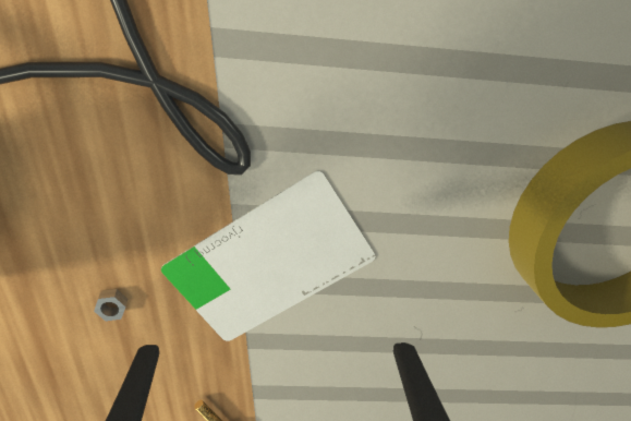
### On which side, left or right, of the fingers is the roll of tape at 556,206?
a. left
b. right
b

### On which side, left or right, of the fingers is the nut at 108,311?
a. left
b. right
a

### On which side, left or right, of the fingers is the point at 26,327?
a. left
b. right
a

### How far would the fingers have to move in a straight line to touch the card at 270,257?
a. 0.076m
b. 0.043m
a

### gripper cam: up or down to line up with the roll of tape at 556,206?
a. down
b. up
b

